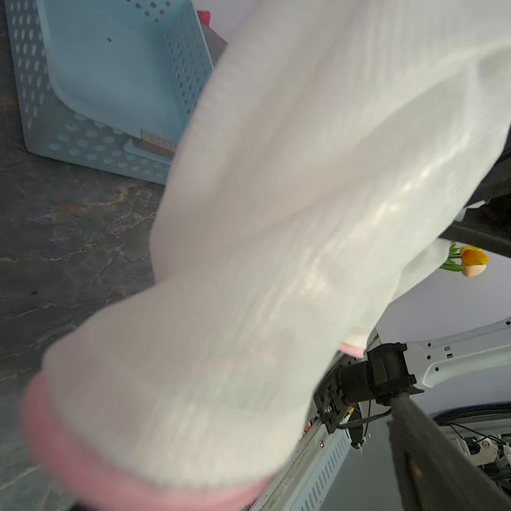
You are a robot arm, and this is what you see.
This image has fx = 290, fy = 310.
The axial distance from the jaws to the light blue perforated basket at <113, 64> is 36.4 cm.
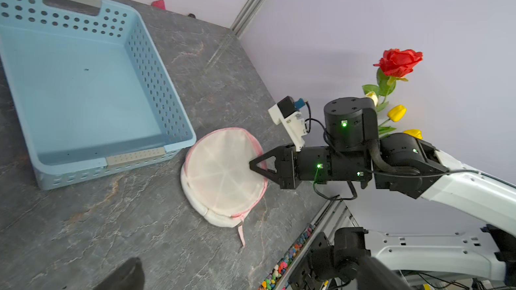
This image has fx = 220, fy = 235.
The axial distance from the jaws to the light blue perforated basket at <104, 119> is 29.4 cm.
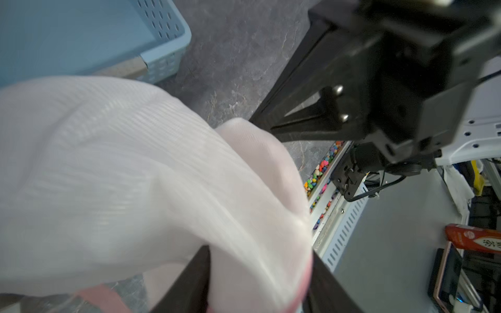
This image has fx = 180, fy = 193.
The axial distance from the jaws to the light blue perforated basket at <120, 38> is 22.6 cm.
